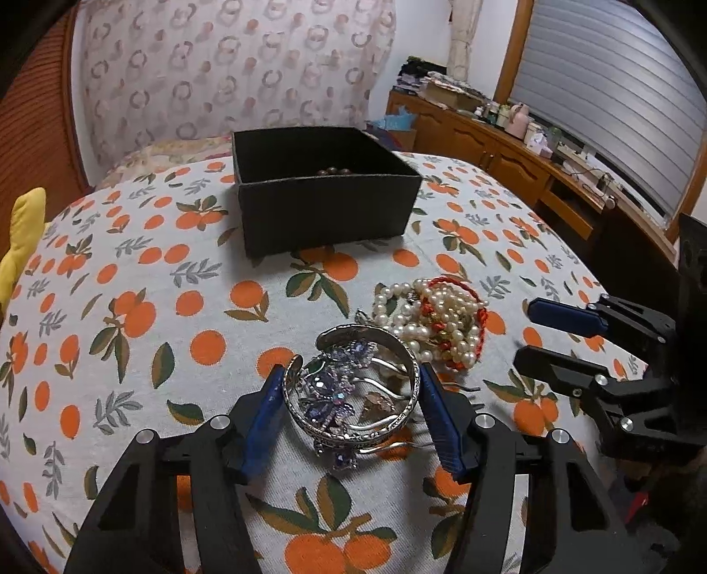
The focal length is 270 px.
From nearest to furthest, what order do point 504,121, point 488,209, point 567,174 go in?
point 488,209 < point 567,174 < point 504,121

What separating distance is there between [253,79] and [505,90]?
1.790m

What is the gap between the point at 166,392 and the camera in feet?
0.358

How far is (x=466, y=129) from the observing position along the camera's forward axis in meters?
1.304

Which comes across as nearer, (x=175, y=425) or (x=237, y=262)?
(x=175, y=425)

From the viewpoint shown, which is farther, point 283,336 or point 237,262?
point 237,262

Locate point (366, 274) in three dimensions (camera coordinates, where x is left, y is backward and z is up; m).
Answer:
(-0.009, -0.186, 0.018)

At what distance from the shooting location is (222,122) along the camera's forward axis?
1.488 metres

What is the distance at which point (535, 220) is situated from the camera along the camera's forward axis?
32.5 centimetres

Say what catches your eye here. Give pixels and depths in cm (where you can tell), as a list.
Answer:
- red cord (435,322)
- black open box (324,198): 16.4 cm
- yellow soft toy (19,238)
- purple-jewelled hair comb (329,399): 11.3 cm
- silver bangle (353,389)
- wooden sideboard (530,159): 101.7 cm

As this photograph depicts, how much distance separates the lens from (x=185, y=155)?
0.915 m

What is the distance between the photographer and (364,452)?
0.112 meters

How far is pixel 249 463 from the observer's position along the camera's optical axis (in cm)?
6.6

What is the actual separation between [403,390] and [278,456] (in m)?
0.069

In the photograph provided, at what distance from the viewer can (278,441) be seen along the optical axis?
10.8cm

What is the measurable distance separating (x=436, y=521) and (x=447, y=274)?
6.67 inches

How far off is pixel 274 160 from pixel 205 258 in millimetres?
128

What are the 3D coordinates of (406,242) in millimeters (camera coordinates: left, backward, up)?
(-44, -218, 48)
